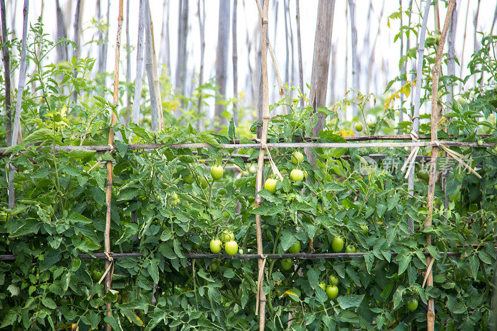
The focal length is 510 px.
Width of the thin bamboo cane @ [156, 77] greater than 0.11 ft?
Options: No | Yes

No

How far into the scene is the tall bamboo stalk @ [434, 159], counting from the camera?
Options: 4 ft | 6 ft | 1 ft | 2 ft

6 ft

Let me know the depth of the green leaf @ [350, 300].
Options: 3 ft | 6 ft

6 ft

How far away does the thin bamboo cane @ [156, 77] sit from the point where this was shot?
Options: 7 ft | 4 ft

7 ft

